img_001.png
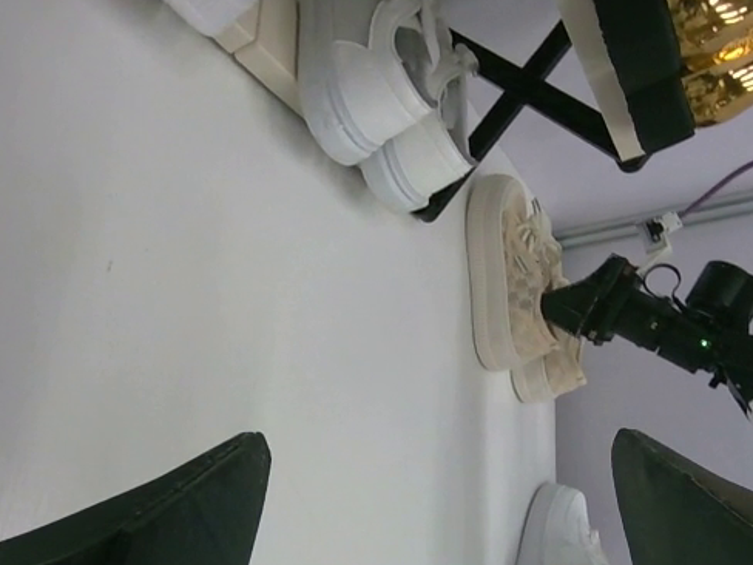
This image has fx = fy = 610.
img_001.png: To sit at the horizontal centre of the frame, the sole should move left.
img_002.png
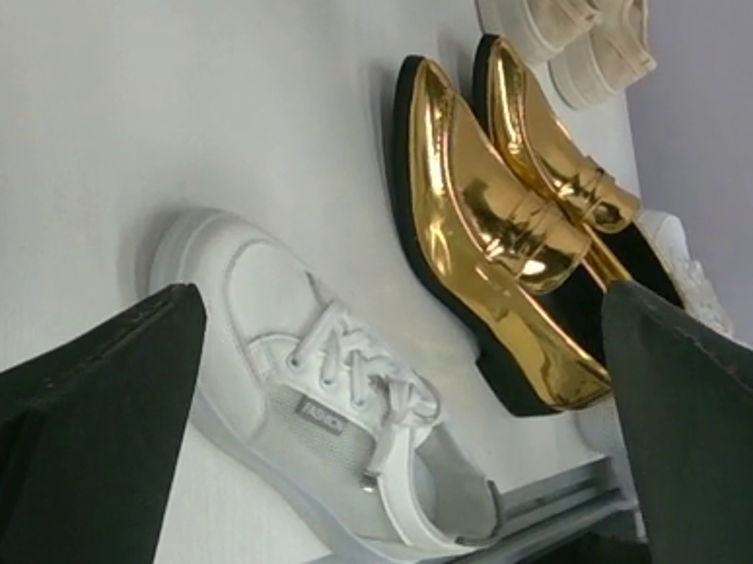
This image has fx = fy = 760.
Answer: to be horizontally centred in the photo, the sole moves left.
